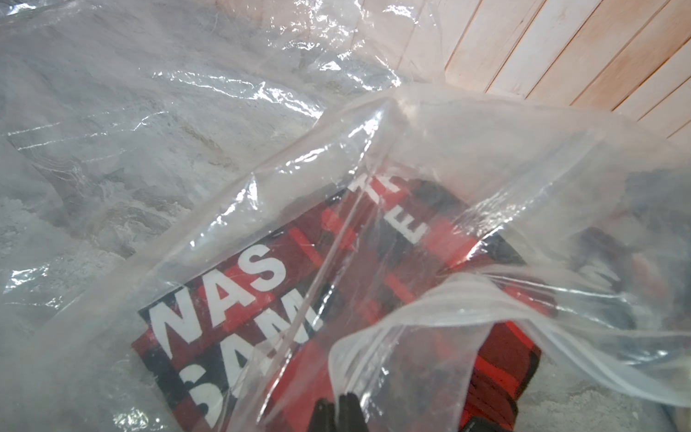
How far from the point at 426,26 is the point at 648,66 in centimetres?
31.0

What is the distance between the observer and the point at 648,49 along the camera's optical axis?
0.43 m

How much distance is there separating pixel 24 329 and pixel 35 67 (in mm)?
245

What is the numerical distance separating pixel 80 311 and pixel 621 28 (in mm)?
644

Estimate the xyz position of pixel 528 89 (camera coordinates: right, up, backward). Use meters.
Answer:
(0.277, 0.178, -0.486)

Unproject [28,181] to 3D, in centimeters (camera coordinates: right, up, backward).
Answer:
(-24.8, 2.5, -23.7)

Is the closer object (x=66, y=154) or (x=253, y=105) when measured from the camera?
(x=66, y=154)

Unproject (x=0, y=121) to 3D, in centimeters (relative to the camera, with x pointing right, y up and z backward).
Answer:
(-29.2, 7.5, -25.7)

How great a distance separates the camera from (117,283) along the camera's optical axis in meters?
0.21

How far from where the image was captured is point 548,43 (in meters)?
0.44

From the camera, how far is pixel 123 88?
309mm

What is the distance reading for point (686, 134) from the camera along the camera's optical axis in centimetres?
50.9

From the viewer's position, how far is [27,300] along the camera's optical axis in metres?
0.20

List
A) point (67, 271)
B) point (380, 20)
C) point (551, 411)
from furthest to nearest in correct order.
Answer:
point (380, 20) > point (551, 411) > point (67, 271)

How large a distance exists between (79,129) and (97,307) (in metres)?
0.16

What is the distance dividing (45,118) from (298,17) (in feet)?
1.02

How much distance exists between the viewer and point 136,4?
0.39 meters

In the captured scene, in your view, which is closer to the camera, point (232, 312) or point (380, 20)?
point (232, 312)

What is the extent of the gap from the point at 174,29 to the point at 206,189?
0.23 meters

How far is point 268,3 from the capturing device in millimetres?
427

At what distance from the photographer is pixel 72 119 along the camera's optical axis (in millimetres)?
275

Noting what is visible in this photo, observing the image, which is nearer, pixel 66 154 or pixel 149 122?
pixel 66 154

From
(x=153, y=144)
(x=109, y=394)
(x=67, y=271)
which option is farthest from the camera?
(x=153, y=144)
